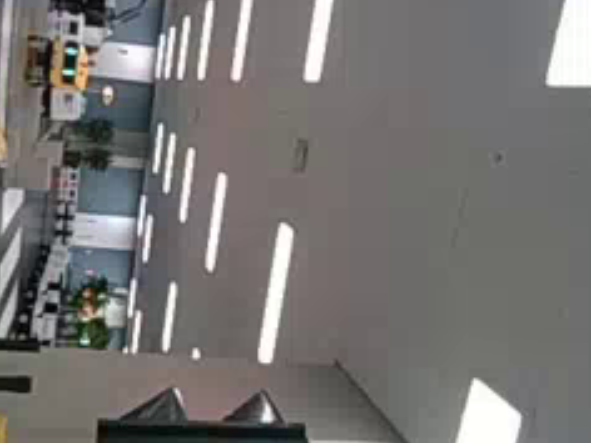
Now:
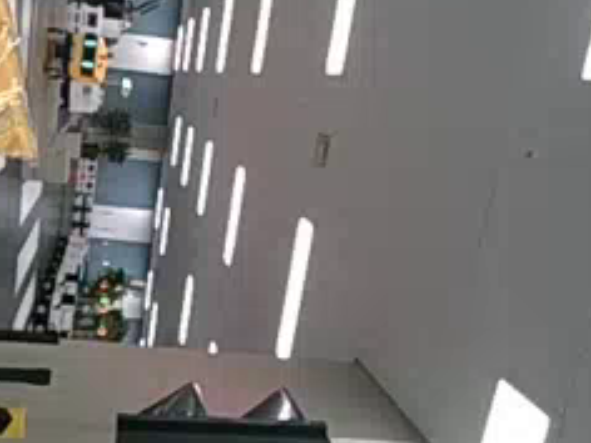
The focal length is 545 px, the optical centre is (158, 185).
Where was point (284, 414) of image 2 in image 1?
[264, 416]
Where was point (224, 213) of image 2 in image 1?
[205, 220]
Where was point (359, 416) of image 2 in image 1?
[338, 418]
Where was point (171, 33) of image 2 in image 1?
[152, 41]
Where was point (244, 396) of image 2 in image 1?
[224, 400]
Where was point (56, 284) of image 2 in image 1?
[38, 292]
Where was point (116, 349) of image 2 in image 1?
[98, 355]
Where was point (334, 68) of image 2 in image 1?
[312, 75]
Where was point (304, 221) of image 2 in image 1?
[284, 226]
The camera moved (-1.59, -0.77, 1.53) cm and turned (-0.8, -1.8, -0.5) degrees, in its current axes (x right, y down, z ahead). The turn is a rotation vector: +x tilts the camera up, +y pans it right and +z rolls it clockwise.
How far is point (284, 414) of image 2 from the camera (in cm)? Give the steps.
In image 1: (264, 416)
Lens distortion: small
Without the rotation = (264, 416) rotated by (0.8, 1.8, 0.5) degrees = (279, 410)
Shift in x = 279 - 284 = -5 px, too small to triangulate
Estimated depth ≈ 194.1 cm
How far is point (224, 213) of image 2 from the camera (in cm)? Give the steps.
In image 1: (205, 220)
Lens distortion: small
Without the rotation = (205, 220) rotated by (0.8, 1.8, 0.5) degrees = (222, 213)
Shift in x = 222 - 224 = -2 px, too small to triangulate
Estimated depth ≈ 723.1 cm
